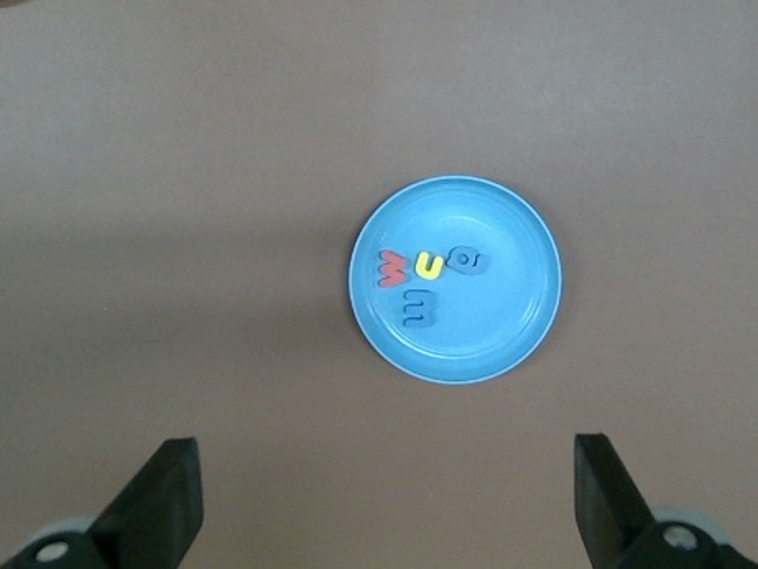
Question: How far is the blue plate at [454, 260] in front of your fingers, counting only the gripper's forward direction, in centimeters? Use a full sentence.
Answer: The forward offset of the blue plate at [454, 260] from the gripper's fingertips along the gripper's axis is 44.3 cm.

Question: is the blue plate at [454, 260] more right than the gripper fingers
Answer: Yes.

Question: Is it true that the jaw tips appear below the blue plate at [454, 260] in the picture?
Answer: Yes.

